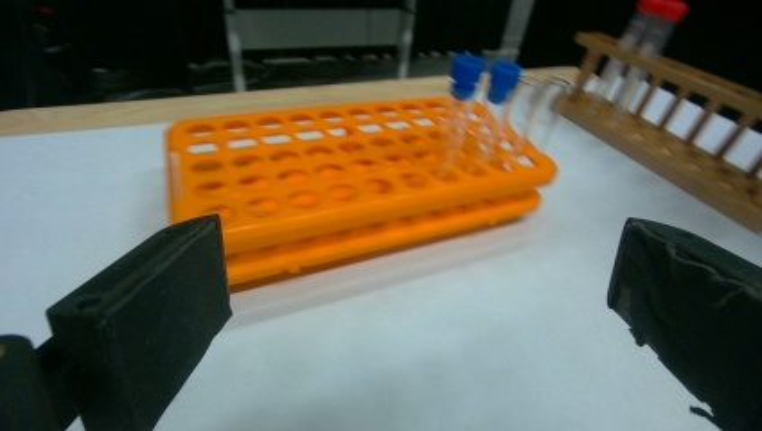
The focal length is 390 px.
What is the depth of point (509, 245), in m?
0.27
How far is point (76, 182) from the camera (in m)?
0.28
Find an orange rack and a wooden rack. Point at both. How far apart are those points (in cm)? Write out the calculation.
Orange rack: at (329, 189), depth ≈ 22.5 cm
Wooden rack: at (723, 184), depth ≈ 34.4 cm
Offset in the image plane ≈ 33.4 cm
Depth offset = 34.4 - 22.5 = 11.9 cm
Distance = sqrt(offset in the image plane^2 + depth offset^2) = sqrt(33.4^2 + 11.9^2) = 35.5 cm
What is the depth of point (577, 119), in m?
0.44
